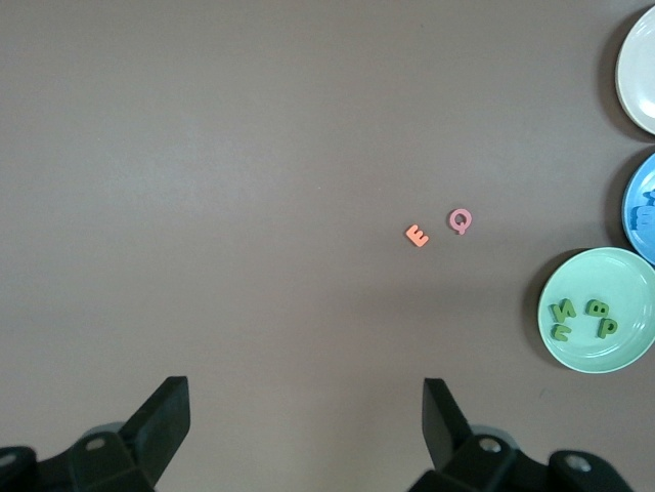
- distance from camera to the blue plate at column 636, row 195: 59.4 cm
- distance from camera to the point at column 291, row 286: 61.1 cm
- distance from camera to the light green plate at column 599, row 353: 63.3 cm
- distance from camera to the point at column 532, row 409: 64.9 cm
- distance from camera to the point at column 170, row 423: 13.3 cm
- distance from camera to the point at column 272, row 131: 58.3 cm
